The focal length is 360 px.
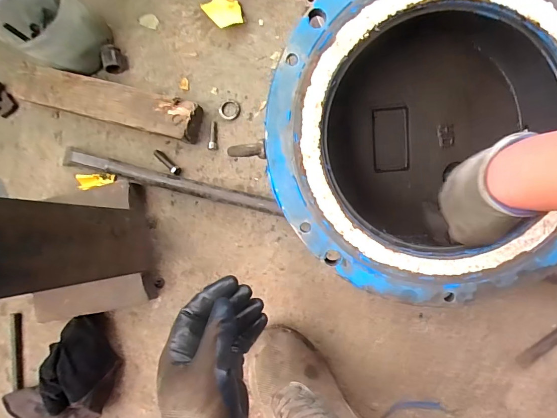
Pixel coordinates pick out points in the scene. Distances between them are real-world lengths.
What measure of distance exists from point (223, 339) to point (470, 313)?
1.257 feet

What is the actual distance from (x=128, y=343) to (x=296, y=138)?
0.496 meters

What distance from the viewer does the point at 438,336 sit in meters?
0.520

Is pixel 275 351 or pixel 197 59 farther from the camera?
pixel 197 59

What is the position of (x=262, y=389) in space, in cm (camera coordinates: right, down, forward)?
(-2.2, 26.4, 52.5)

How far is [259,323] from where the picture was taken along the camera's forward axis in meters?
0.402

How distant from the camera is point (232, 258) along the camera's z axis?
23.68 inches

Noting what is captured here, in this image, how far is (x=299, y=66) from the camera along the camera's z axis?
35.4cm

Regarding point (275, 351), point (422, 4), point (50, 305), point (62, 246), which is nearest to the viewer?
point (422, 4)

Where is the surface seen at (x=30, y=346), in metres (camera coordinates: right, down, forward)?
(-0.441, 0.246, 0.668)

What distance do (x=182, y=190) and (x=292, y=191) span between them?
0.904 ft

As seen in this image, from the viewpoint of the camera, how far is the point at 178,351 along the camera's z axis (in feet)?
1.143

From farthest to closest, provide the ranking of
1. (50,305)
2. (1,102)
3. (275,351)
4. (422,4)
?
(1,102) → (50,305) → (275,351) → (422,4)

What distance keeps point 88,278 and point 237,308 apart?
0.234m

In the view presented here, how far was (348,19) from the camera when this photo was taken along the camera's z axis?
33.9 cm

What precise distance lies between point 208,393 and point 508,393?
45.1cm

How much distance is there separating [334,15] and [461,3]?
120 mm

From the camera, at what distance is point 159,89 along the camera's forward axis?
0.632 metres

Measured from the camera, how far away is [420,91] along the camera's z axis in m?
0.460

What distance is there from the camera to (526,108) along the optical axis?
443mm

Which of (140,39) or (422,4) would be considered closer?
(422,4)

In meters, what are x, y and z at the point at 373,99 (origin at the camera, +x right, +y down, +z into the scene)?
(0.128, -0.147, 0.471)
